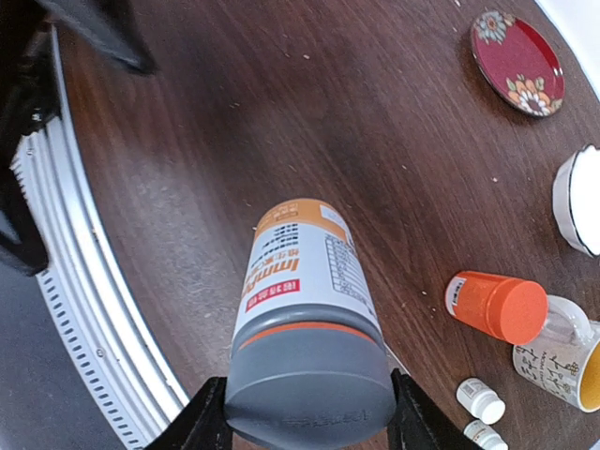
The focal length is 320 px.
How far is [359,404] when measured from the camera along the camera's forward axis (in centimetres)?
7.6

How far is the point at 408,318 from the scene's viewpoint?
30.3 cm

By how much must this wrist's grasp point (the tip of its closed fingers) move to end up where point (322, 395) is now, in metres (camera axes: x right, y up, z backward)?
(0.003, 0.010, 0.019)

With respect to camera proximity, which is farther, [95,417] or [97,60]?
[97,60]

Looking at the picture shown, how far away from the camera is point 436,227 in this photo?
1.014ft

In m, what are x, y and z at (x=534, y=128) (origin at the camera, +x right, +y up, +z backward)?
(0.292, 0.119, -0.319)

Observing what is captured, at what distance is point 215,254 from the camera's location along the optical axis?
30.5 cm

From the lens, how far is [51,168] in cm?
30.7

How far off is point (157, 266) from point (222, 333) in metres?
0.095

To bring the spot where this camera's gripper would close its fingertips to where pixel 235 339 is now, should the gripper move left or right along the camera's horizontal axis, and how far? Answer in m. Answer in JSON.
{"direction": "left", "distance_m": 0.023}

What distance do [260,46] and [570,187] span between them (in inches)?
15.27

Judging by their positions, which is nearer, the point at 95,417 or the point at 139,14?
the point at 95,417

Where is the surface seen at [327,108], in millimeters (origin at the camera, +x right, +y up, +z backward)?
(24, 119, -316)

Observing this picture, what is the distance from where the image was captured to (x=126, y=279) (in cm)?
30.2

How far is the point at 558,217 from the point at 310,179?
0.302 m

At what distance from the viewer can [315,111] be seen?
0.315 meters

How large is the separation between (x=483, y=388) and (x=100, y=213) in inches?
17.98

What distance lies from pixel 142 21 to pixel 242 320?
41.8 cm

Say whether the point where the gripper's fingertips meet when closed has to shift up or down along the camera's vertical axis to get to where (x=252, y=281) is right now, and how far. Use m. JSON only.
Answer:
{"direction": "up", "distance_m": 0.033}

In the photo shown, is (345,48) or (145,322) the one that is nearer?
(145,322)

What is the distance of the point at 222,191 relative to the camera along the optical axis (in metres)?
0.309

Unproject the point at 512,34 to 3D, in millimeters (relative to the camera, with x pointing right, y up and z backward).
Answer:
(285, 259, -318)

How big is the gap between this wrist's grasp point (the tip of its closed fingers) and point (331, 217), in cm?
7.8

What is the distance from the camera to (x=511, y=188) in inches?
12.32

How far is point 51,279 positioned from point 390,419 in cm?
39.9
